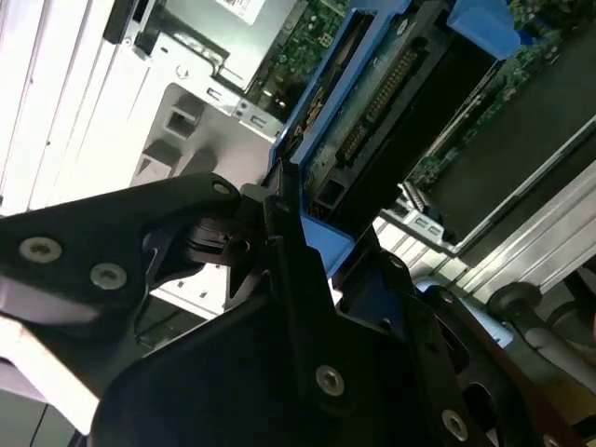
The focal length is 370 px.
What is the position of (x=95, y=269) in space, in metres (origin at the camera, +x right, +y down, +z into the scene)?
(-0.036, 0.009, 0.066)

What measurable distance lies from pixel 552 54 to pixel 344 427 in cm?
46.8

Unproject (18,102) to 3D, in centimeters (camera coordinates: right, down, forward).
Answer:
(-34.4, -14.7, 45.1)

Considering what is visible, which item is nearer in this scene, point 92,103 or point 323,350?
point 323,350

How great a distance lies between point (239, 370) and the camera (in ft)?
0.214

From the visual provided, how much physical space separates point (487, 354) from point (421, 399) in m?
0.041

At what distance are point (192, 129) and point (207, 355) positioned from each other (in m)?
0.412

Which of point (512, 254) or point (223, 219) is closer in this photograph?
point (223, 219)

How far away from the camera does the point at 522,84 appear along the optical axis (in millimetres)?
408

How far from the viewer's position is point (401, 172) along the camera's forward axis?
0.397 feet

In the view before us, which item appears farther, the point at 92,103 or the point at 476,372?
the point at 92,103

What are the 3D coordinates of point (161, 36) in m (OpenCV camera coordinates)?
(-0.094, -0.129, 0.254)

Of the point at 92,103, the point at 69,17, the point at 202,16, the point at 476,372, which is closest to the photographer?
the point at 476,372

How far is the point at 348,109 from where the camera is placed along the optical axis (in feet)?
0.432

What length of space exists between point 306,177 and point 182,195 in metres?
0.060

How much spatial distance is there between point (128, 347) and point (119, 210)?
0.031 meters

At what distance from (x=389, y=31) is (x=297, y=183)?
0.060 metres

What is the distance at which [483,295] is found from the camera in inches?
23.41

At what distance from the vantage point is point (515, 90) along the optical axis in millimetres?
411

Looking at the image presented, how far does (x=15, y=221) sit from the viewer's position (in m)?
0.067

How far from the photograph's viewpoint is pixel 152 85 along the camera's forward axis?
17.21 inches

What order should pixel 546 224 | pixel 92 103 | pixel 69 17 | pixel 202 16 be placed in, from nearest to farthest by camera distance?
pixel 202 16, pixel 69 17, pixel 92 103, pixel 546 224

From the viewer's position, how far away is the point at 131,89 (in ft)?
1.446
